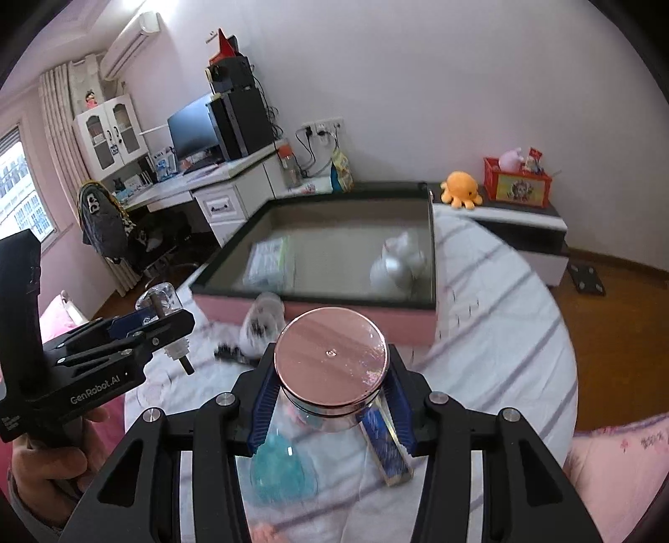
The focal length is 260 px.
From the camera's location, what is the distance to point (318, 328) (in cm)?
10.7

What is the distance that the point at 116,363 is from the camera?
0.092 metres

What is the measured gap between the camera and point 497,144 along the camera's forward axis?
95.0 centimetres

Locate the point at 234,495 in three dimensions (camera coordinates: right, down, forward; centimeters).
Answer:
(-2.2, 4.8, 4.1)

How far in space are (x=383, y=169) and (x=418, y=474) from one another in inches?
55.68

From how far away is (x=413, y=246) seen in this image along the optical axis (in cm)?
26.2

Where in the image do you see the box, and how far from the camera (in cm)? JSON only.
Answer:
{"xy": [234, 251], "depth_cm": 36.6}

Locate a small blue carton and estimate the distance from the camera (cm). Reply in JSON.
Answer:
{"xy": [386, 451], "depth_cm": 15.4}

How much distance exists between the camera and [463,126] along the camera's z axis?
96.9 cm

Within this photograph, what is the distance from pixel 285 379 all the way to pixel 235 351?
0.192m

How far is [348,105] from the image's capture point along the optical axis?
110.2 cm

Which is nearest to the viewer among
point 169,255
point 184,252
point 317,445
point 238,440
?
point 238,440

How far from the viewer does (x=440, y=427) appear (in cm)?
6.1

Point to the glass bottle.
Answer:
(162, 298)

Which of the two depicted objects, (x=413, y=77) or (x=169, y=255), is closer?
(x=413, y=77)

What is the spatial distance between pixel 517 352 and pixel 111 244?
1.904 metres

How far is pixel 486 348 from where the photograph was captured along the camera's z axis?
0.205 m

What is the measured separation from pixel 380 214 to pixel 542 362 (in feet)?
1.037

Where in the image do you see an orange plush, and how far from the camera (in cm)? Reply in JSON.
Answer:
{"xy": [459, 189], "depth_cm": 94.7}

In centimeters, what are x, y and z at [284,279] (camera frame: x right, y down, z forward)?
(-5.4, -0.8, 31.2)

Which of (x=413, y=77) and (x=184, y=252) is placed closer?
(x=413, y=77)
